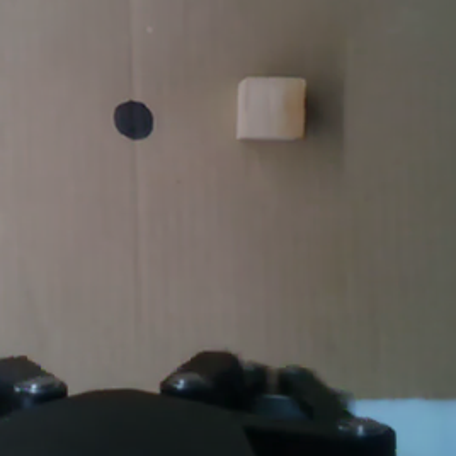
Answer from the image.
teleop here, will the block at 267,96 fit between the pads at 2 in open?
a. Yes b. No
a
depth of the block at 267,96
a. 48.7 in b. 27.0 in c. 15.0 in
c
